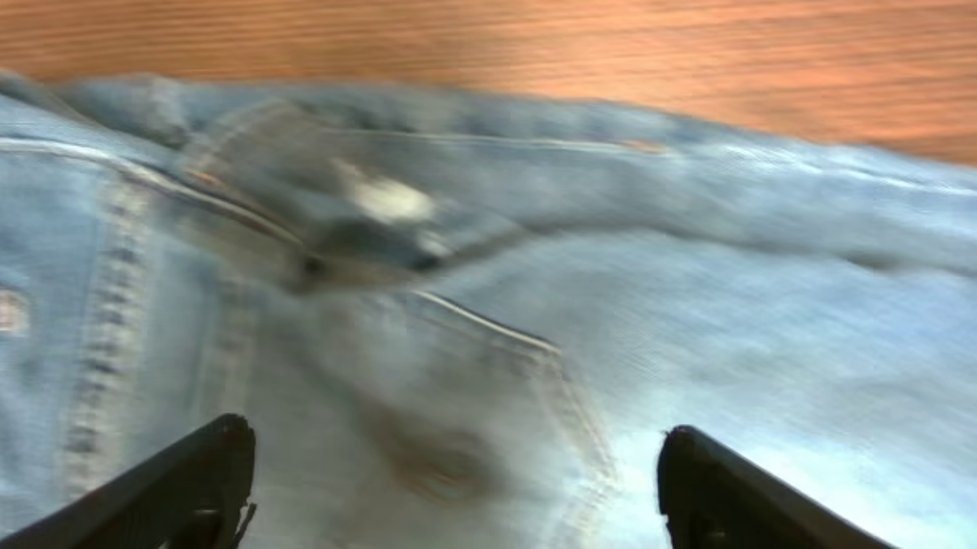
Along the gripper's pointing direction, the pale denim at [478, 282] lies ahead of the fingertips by 10 cm.
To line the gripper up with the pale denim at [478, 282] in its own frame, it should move 1 cm right and 2 cm down.
